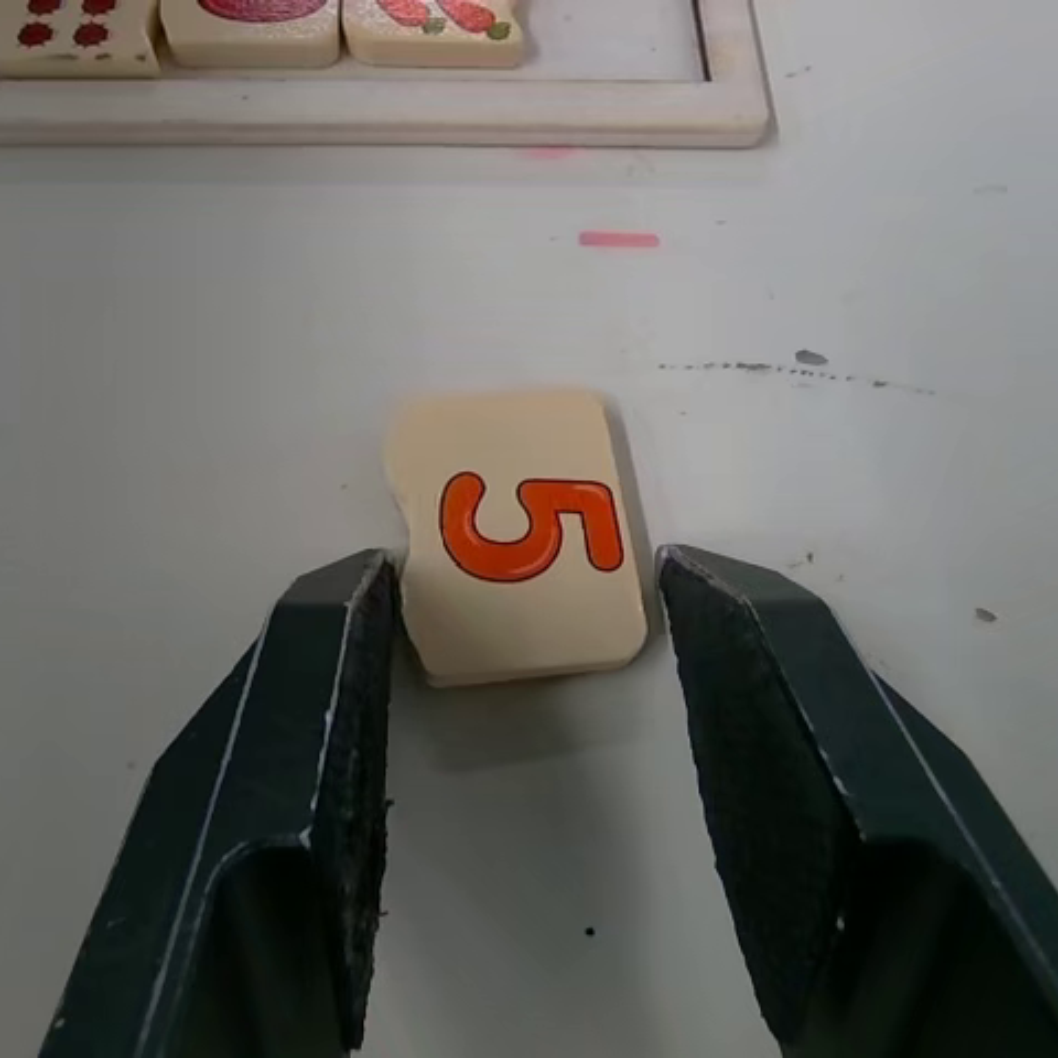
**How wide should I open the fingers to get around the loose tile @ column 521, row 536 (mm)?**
about 26 mm

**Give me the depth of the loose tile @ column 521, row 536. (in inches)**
about 4.0 in

